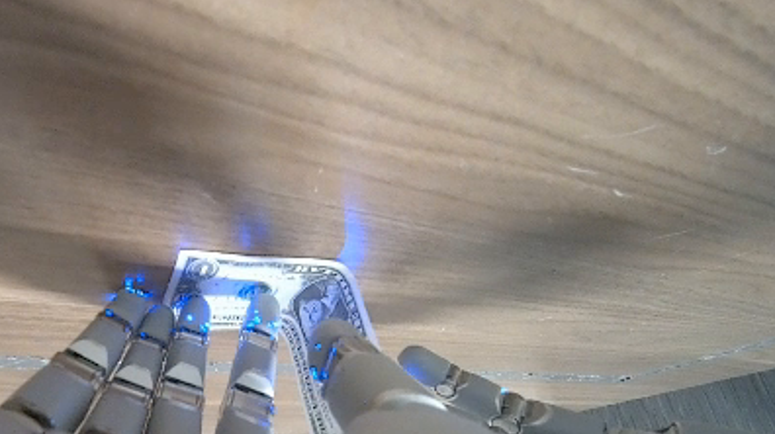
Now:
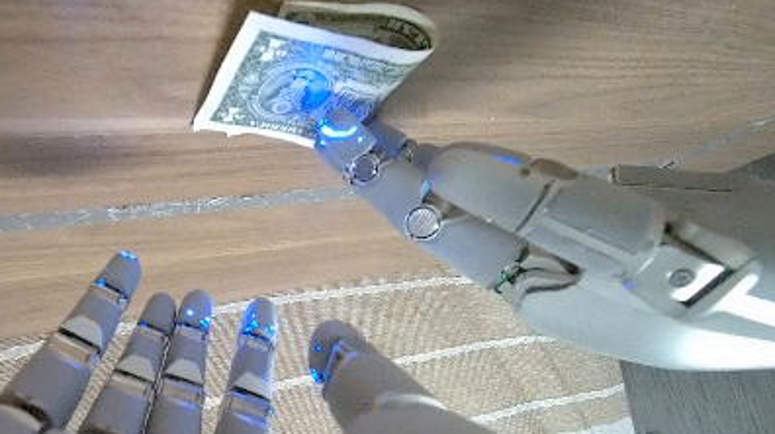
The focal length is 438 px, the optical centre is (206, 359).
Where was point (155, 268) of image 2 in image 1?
hidden
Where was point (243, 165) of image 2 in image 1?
hidden
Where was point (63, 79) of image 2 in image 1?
out of view
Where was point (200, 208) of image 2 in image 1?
hidden
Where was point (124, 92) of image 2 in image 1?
[47, 272]
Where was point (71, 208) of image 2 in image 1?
[1, 354]
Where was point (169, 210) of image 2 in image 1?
hidden
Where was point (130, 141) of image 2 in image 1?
[59, 310]
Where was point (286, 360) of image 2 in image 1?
out of view
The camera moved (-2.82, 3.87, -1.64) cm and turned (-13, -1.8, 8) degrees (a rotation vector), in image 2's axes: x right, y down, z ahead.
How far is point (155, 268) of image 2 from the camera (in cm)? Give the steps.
Match in image 1: hidden, so can't triangulate
Depth by eye: about 37.6 cm
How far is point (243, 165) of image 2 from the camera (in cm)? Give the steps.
Match in image 1: hidden, so can't triangulate
Depth by eye: about 24.6 cm
